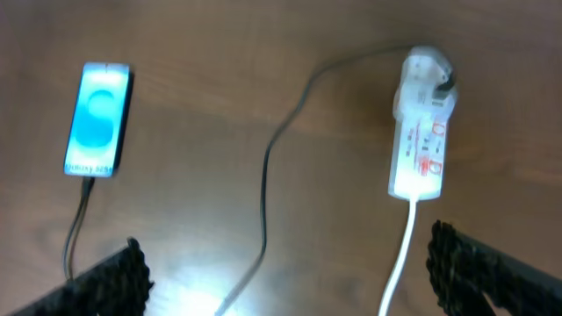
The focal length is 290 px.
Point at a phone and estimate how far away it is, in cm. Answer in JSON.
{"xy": [94, 146], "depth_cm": 40.0}
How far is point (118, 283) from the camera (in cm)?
8.1
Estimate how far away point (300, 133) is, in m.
0.412
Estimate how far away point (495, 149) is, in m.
0.408
